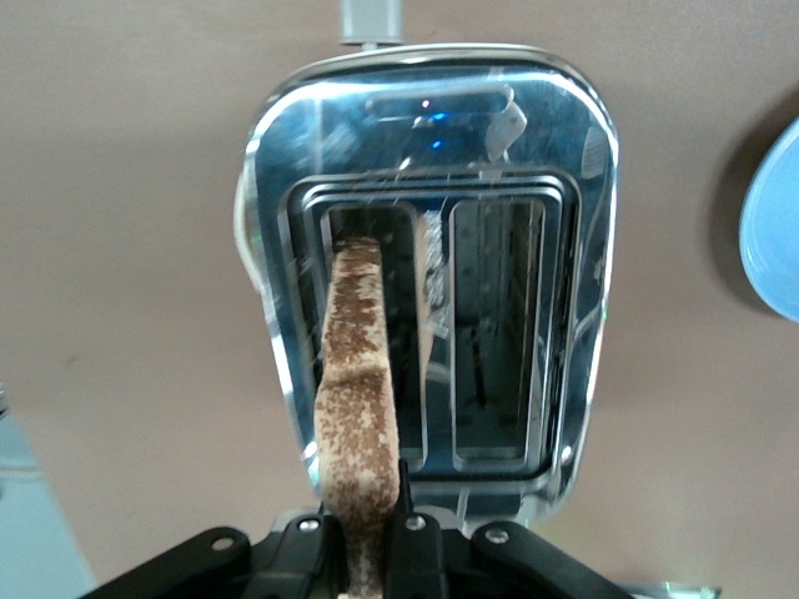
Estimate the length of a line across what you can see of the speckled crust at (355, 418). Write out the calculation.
True size ≈ 2.1 cm
Edges: (315, 422), (396, 414)
Size in the image = √((396 - 315)² + (422 - 414)²) = 81 px
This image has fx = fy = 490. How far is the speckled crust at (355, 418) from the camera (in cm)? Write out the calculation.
Distance from the camera = focal length · true size / size in the image = 490 · 2.1 / 81 = 12.7 cm
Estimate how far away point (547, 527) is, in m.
0.523
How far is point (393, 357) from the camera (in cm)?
23.1
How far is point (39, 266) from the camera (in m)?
0.420
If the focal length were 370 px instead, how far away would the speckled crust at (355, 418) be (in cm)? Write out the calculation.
Distance from the camera = focal length · true size / size in the image = 370 · 2.1 / 81 = 9.6 cm
